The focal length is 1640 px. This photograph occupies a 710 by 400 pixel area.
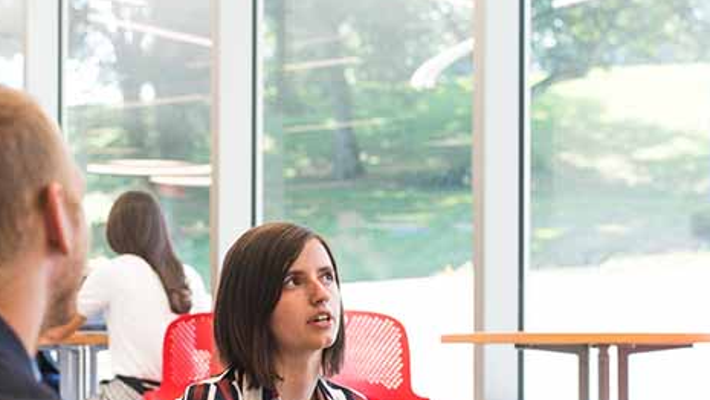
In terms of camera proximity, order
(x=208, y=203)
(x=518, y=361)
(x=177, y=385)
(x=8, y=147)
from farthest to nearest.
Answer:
(x=208, y=203) > (x=518, y=361) > (x=177, y=385) > (x=8, y=147)

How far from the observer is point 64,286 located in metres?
1.44

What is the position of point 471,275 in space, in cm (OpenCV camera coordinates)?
(46, 30, 644)

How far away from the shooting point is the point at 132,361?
5.70 metres

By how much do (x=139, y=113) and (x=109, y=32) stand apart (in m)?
0.52

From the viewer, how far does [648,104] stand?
5966 millimetres

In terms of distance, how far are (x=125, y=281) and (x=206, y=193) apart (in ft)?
6.10

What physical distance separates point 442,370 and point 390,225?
0.69 meters

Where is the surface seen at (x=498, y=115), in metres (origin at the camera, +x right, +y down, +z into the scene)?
(0.54, -0.32, 6.24)

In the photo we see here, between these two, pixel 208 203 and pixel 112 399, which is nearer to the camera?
pixel 112 399

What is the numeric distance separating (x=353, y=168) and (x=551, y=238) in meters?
1.11

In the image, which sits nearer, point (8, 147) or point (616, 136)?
point (8, 147)

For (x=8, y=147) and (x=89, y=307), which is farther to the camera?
(x=89, y=307)

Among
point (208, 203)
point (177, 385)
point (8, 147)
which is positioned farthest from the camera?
point (208, 203)

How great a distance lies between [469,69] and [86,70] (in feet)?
8.27

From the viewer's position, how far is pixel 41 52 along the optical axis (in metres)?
8.37

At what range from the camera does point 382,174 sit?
6.85 metres

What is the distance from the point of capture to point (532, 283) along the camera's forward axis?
247 inches

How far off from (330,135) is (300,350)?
14.5 feet

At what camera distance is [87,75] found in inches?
326

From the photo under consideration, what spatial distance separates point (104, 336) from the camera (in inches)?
242

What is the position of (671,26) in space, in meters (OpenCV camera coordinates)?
(1.12, -0.61, 5.89)

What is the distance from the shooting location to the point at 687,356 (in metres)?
5.64
